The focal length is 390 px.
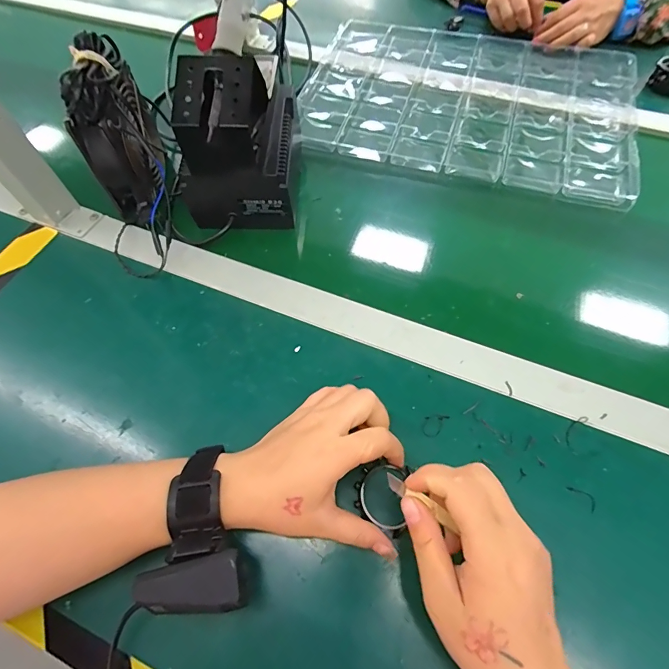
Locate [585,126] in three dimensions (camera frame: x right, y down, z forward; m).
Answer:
(0.328, -0.272, 0.507)

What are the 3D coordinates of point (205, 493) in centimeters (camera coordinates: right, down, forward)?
(-8.6, 10.6, 25.7)

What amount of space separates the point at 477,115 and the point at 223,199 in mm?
371

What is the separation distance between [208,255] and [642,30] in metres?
0.753

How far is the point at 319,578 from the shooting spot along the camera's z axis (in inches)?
11.12

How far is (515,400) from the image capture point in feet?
1.106

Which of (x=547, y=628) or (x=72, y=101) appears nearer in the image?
(x=547, y=628)

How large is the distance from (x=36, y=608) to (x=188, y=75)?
1.410ft

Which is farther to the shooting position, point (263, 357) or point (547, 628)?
point (263, 357)

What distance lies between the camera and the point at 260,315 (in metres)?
0.387

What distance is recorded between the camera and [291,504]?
260 mm

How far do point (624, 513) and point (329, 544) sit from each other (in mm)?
225

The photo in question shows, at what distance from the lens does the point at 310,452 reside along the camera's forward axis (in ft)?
0.884

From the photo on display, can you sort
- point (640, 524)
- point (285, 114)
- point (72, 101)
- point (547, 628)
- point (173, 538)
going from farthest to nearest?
point (285, 114), point (72, 101), point (640, 524), point (173, 538), point (547, 628)

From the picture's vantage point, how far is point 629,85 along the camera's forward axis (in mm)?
541

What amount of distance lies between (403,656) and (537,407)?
21.2 centimetres

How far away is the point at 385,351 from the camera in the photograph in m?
0.364

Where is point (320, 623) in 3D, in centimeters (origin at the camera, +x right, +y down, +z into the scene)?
(-1.0, 20.2, 27.1)

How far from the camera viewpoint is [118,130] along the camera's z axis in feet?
1.269

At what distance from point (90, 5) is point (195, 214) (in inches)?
32.14

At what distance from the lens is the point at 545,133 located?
0.514 metres

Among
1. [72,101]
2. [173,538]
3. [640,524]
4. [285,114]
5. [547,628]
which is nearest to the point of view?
[547,628]
